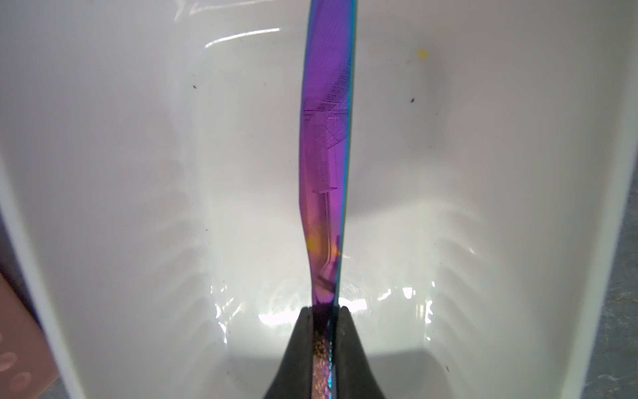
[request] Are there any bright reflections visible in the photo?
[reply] Yes, bright glare spots show on the shiny surface of the container.
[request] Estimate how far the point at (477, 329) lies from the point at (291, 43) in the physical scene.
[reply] 15.1 centimeters
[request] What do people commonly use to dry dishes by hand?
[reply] A dish towel.
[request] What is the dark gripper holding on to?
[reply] The dark gripper tips are next to the lower part of a long, thin, shiny object.
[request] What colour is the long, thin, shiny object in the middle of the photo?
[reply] It is mostly purple, with some blue-green along its edge.
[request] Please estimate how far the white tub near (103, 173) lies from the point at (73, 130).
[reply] 1.5 centimeters
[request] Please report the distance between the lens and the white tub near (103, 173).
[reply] 8.3 centimeters
